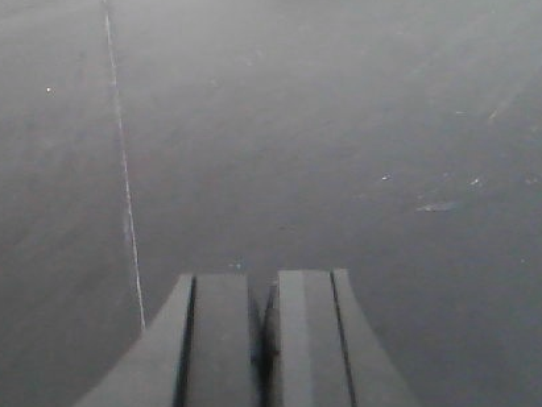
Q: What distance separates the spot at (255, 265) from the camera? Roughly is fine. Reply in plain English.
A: I'd estimate 31 centimeters.
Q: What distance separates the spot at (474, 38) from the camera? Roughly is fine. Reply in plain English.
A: I'd estimate 44 centimeters.
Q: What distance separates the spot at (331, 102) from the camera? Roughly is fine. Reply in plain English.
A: I'd estimate 41 centimeters.
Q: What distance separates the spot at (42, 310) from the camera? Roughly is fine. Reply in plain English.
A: I'd estimate 31 centimeters.
